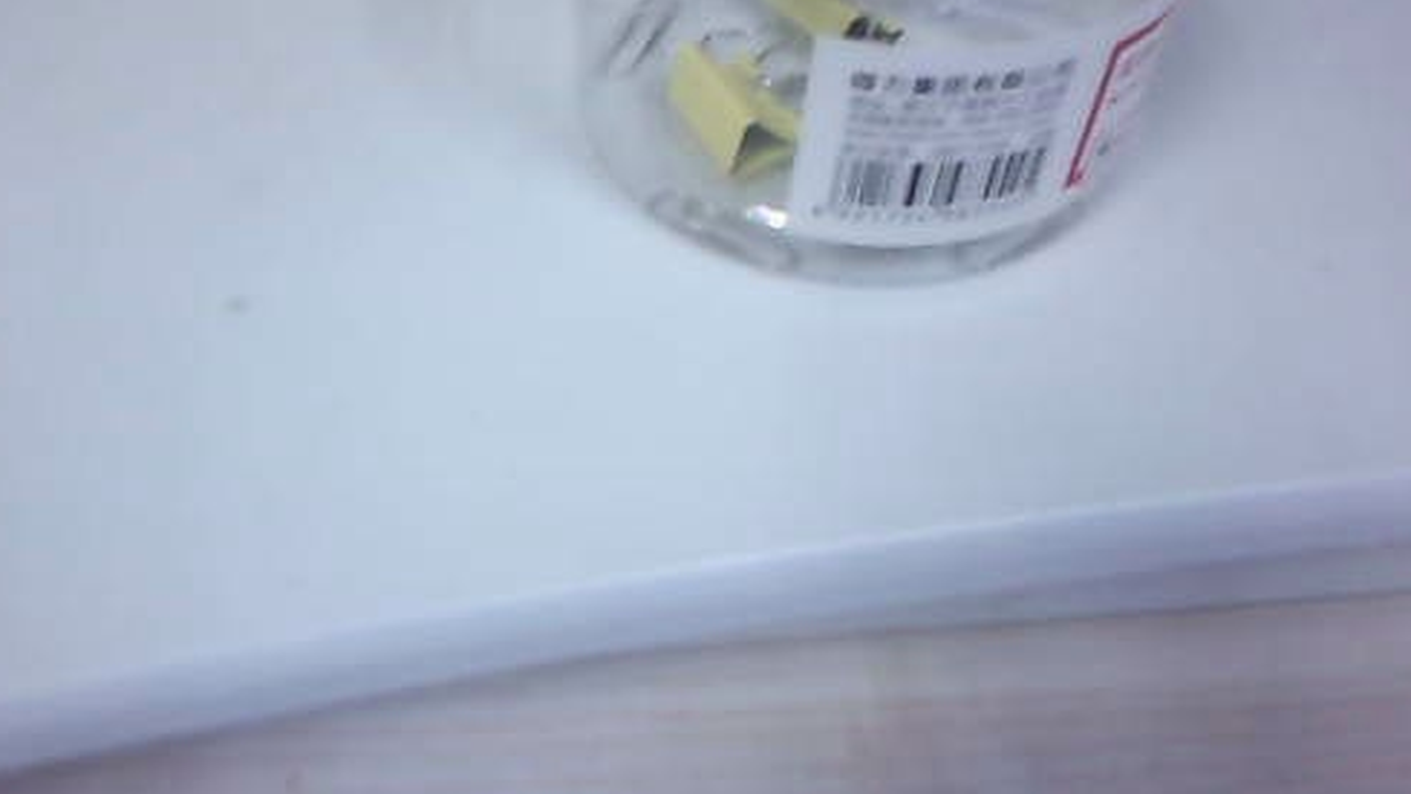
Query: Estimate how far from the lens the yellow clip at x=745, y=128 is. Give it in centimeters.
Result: 20
